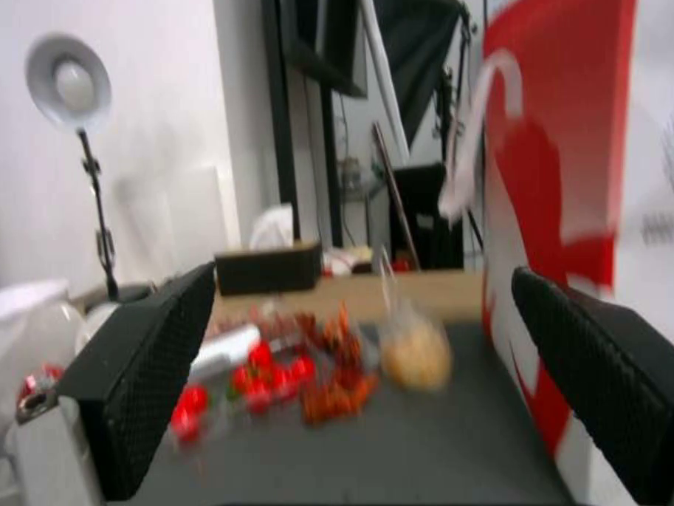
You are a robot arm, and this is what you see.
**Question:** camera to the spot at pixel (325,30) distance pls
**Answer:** 1.060 m

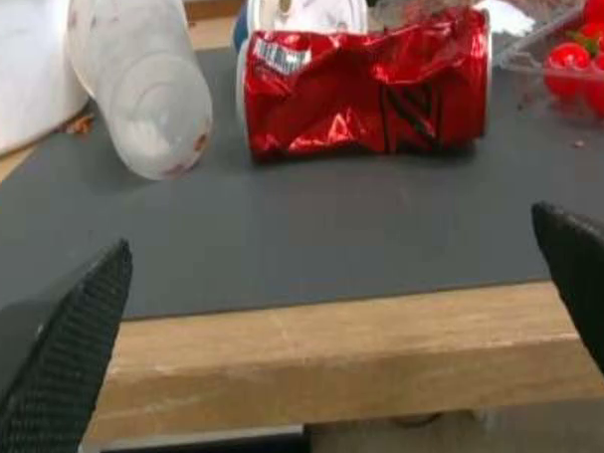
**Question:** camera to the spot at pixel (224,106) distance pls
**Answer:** 0.378 m

